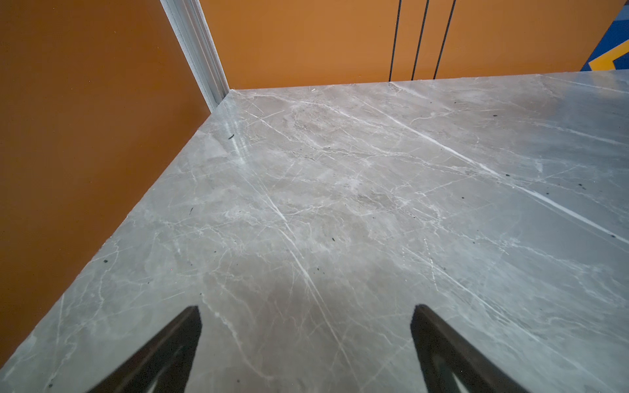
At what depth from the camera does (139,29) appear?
1.018 ft

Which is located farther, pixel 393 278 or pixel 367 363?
pixel 393 278

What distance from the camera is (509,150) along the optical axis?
9.40 inches

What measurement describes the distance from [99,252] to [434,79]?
521mm

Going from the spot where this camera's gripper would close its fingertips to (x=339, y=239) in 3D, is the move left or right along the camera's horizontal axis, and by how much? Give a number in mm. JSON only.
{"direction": "right", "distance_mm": 30}

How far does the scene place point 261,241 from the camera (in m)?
0.206

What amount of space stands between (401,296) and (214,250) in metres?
0.164

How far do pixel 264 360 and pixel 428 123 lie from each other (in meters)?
0.301

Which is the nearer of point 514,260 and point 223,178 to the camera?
point 514,260

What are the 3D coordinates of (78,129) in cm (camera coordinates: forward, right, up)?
(24.8, -25.7, 6.7)

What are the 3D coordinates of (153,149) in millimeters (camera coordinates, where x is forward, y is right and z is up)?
(341, -236, 63)

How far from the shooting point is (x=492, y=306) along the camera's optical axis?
14.9 centimetres

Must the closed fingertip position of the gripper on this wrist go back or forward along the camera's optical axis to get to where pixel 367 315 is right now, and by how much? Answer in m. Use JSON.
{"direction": "forward", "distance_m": 0.061}

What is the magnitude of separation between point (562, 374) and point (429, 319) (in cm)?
11.2

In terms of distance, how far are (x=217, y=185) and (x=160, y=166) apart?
0.157 metres

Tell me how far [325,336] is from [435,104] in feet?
1.037

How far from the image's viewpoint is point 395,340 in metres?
0.144

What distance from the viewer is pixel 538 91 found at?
303 mm

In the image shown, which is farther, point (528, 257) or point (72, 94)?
point (72, 94)

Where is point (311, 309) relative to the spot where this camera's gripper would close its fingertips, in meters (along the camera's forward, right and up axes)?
(0.068, 0.004, -0.030)

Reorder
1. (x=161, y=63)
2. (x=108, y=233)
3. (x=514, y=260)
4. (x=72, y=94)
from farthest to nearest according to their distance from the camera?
(x=161, y=63) > (x=108, y=233) > (x=72, y=94) > (x=514, y=260)

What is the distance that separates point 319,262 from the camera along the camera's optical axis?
18.5 cm

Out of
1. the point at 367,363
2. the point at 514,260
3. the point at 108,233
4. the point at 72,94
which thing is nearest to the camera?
the point at 367,363

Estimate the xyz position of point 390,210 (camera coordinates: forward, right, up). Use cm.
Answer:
(20.9, 8.0, -1.6)

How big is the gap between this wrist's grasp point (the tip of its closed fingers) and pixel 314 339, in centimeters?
7.1

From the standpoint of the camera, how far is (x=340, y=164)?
26.0cm

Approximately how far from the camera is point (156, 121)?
34.3cm
